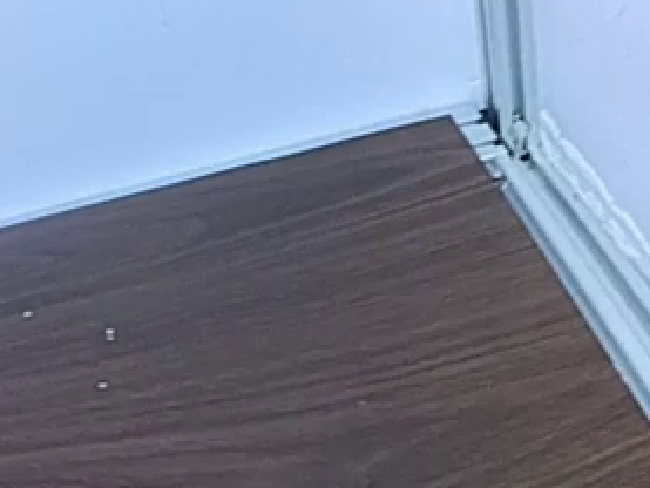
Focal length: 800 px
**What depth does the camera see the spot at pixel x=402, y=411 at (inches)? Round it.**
13 in

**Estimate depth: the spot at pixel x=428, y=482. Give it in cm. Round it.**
29 cm

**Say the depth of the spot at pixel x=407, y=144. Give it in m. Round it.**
0.49 m

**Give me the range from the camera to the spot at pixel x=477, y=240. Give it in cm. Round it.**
40 cm

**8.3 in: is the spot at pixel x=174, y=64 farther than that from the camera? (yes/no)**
yes

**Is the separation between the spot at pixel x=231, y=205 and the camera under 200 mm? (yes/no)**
no

